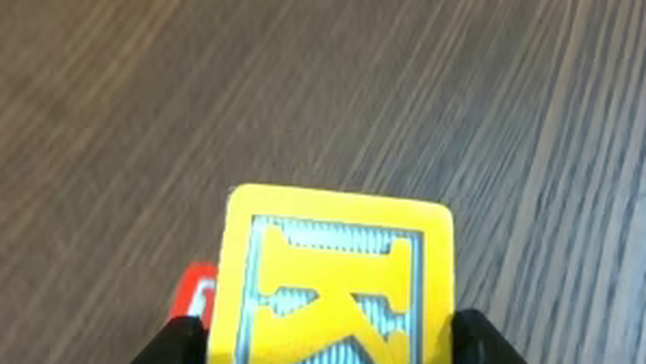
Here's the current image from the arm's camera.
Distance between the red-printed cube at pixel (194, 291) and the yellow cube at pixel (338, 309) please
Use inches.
2.8 in.
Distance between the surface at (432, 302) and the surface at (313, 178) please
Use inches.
4.4 in.
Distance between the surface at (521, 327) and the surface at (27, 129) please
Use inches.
5.8 in.
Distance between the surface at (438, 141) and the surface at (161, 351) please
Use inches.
5.6 in.
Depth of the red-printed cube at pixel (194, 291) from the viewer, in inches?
6.0 in.
